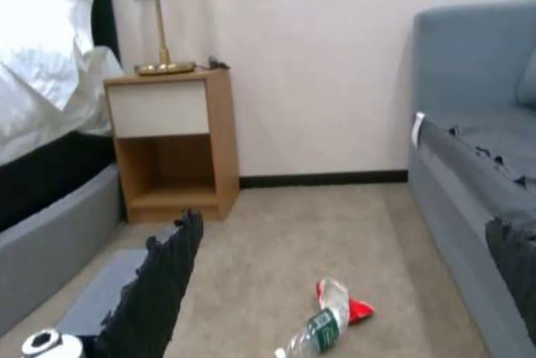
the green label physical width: 5.6 cm
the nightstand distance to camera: 128.9 cm
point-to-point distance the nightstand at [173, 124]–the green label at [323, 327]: 88.6 cm
